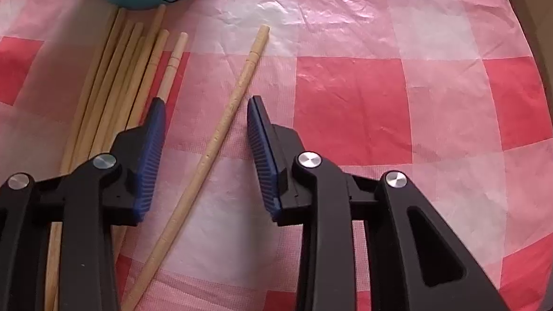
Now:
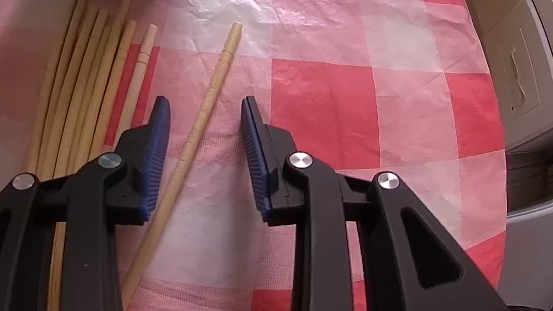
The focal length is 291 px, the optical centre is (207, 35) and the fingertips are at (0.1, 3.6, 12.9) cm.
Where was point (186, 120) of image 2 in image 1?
[212, 118]
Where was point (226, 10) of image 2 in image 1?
[253, 14]
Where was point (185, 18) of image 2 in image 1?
[214, 25]
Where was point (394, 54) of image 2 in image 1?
[426, 44]
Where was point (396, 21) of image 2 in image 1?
[427, 11]
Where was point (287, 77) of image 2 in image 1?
[312, 74]
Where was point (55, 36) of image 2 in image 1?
[95, 48]
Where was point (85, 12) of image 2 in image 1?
[123, 26]
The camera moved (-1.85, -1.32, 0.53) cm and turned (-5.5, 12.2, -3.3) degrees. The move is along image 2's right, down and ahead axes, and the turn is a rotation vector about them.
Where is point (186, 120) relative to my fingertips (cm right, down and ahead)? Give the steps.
Same point in image 1: (212, 118)
Lens distortion: small
Without the rotation = (212, 118) rotated by (5.5, -12.2, 3.3) degrees = (146, 88)
Shift in x = 146 − 186 = -40 px
Pixels from centre = 146 − 207 = -61 px
Depth = (focal length × move right − pixels from centre × move ahead) / shift = (291 × (-1.85) − (-61) × 0.53) / (-40) = (-538.35 − (-32.33)) / (-40) = -506.02 / (-40) = 12.7 cm
Right of the camera = (x − centre x) × depth / focal length = (186 − 207) × 12.7 / 291 = -0.9 cm
Down from the camera = (y − centre y) × depth / focal length = (120 − 35) × 12.7 / 291 = 3.7 cm
From the fingertips = (right, down, depth) − fingertips = (-0.9, 3.7, 12.7) − (0.1, 3.6, 12.9) = (-1.0, 0.1, -0.2) cm
Between the fingers? yes
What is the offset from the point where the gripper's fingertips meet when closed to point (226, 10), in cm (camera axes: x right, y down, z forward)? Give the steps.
Same point in image 1: (253, 14)
Lens distortion: small
Without the rotation = (253, 14) rotated by (5.5, -12.2, 3.3) degrees = (193, -13)
Shift in x = 193 − 226 = -33 px
Pixels from centre = 193 − 207 = -14 px
Depth = (focal length × move right − pixels from centre × move ahead) / shift = (291 × (-1.85) − (-14) × 0.53) / (-33) = (-538.35 − (-7.42)) / (-33) = -530.93 / (-33) = 16.1 cm
Right of the camera = (x − centre x) × depth / focal length = (226 − 207) × 16.1 / 291 = 1.1 cm
Down from the camera = (y − centre y) × depth / focal length = (10 − 35) × 16.1 / 291 = -1.4 cm
From the fingertips = (right, down, depth) − fingertips = (1.1, -1.4, 16.1) − (0.1, 3.6, 12.9) = (1.0, -5.0, 3.2) cm
Between the fingers? no
